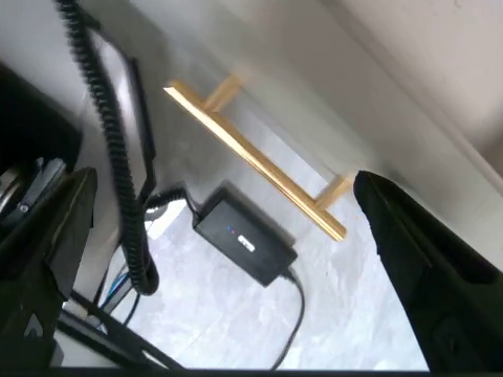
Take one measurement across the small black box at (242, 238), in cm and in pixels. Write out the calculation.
Real span: about 10.0 cm
Edge pixels: (228, 256), (260, 219)
Span in the image = sqrt((260 - 228)^2 + (256 - 219)^2) = 49 px
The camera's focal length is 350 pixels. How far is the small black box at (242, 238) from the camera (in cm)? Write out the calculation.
Depth = focal length * real span / span in the image = 350 * 10.0 / 49 = 71.4 cm
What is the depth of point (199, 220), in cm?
67.6
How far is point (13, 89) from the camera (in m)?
0.41
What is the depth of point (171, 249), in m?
0.71
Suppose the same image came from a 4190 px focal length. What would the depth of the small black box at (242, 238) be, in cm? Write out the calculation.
Depth = focal length * real span / span in the image = 4190 * 10.0 / 49 = 855.1 cm
